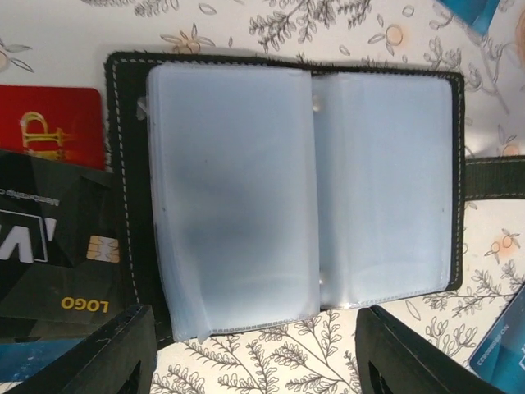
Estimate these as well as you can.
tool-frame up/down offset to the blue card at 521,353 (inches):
down: 4
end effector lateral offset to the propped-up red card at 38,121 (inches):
left: 3
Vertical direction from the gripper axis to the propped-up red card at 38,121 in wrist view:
up
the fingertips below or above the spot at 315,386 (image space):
above
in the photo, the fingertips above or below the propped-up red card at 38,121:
below
